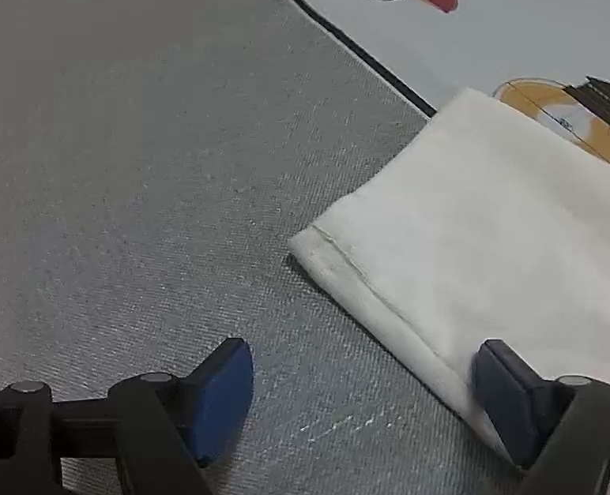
The spot at [45, 303] sits 7.4 inches from the camera.
Along the camera's viewing axis, the spot at [54, 285] is 7.6 inches out.
In the depth comparison of the spot at [488, 145] and the spot at [529, 313], the closer one is the spot at [529, 313].
The Euclidean distance from the spot at [45, 303] to the spot at [54, 285] measures 0.3 inches.
The z-distance from the camera to the spot at [86, 245] is 8.0 inches.
As the crow flies, the spot at [529, 313] to the spot at [86, 245] is 6.1 inches.
The spot at [96, 194] lies at roughly 8.6 inches from the camera.
The spot at [435, 163] sits 8.6 inches from the camera.
